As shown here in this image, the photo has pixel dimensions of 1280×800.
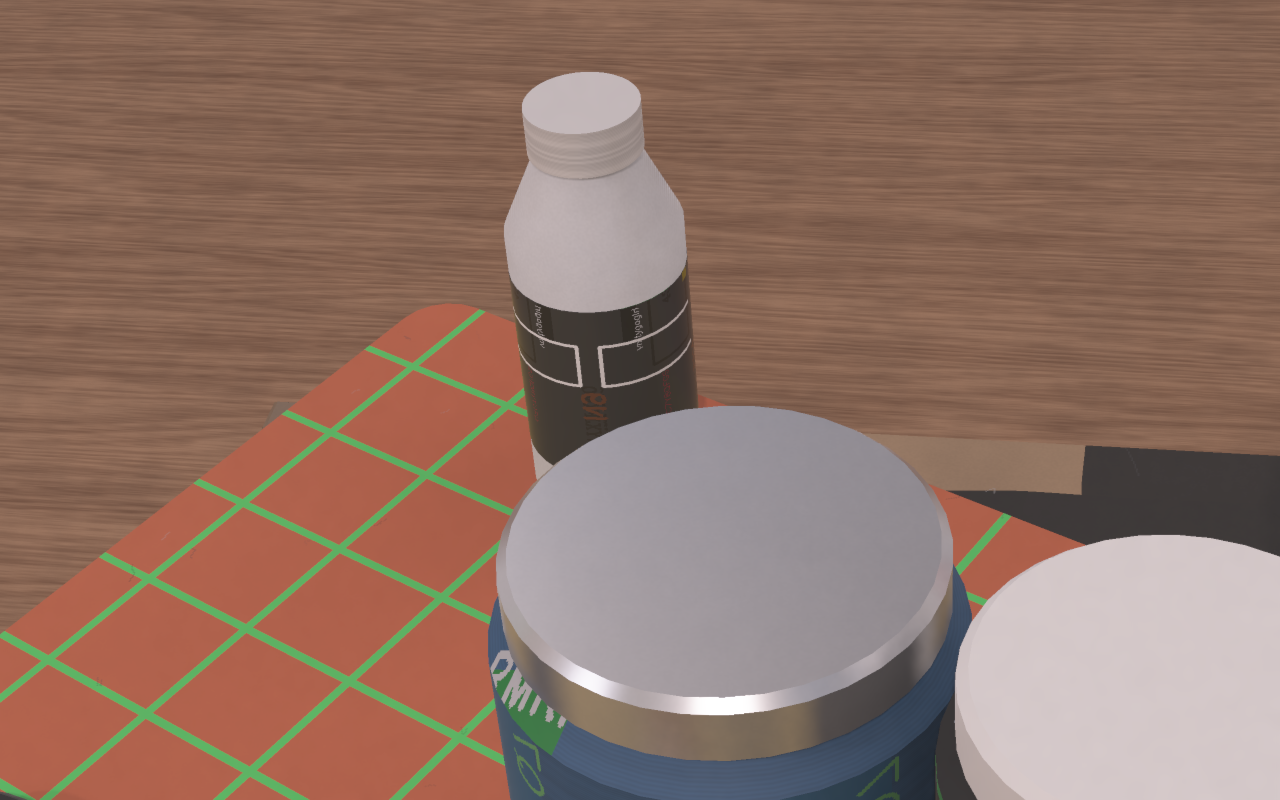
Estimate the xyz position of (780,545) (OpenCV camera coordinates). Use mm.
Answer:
(25, 26, 414)

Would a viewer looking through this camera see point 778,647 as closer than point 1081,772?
No

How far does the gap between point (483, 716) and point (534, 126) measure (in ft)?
0.484

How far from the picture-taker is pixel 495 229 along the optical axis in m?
2.154

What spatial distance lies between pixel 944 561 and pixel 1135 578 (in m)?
0.038

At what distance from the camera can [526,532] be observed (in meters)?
0.422

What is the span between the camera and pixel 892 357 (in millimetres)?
1957

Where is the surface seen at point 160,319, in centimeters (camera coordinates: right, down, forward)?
(-42.8, -7.2, 208.0)

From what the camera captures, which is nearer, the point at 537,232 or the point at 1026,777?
the point at 1026,777

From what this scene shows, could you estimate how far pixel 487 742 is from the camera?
22.68 inches

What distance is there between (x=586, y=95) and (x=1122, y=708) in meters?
0.272

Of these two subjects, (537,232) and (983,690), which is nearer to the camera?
(983,690)

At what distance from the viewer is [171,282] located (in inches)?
83.67

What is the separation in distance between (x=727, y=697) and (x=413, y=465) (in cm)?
29.0

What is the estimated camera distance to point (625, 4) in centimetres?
247.4

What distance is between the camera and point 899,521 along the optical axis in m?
0.417

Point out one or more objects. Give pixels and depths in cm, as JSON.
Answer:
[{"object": "bottle", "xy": [596, 269], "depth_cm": 58.7}]

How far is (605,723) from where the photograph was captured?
1.297ft
